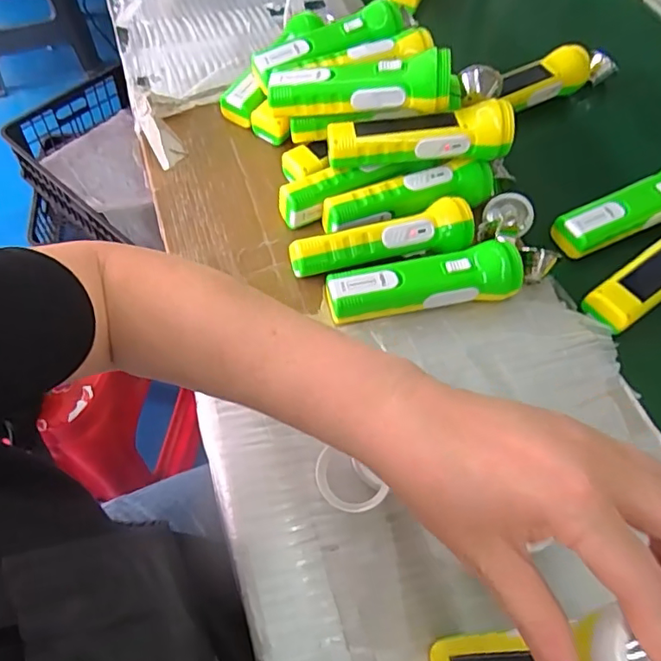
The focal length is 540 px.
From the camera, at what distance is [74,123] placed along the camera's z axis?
123.9 cm

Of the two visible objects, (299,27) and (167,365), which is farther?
(299,27)

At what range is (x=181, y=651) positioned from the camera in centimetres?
24.8

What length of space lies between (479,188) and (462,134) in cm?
6.1

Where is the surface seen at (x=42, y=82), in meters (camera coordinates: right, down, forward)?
(-0.807, -0.694, 1.433)

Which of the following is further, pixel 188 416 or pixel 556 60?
pixel 188 416

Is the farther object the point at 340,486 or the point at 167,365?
the point at 340,486

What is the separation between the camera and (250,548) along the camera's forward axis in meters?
0.37

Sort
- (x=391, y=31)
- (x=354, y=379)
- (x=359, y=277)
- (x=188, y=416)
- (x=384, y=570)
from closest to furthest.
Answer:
(x=354, y=379) < (x=384, y=570) < (x=359, y=277) < (x=391, y=31) < (x=188, y=416)

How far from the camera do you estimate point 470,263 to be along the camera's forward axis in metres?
0.46

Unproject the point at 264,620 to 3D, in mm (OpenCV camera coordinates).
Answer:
(-45, 194, 352)

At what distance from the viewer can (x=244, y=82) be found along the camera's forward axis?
0.55 meters

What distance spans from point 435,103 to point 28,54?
1389 millimetres

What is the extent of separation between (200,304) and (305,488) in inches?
6.90

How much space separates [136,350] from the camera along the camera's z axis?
0.30m

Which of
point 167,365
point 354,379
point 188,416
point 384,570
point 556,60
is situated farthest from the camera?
point 188,416

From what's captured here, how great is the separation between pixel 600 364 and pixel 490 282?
0.369 ft

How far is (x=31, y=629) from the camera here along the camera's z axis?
181mm

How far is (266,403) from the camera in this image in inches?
10.68

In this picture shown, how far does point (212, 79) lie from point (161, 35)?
112 millimetres

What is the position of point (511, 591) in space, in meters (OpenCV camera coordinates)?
(0.071, 0.105, 0.222)

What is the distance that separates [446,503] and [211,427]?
233 millimetres

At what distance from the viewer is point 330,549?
1.225ft
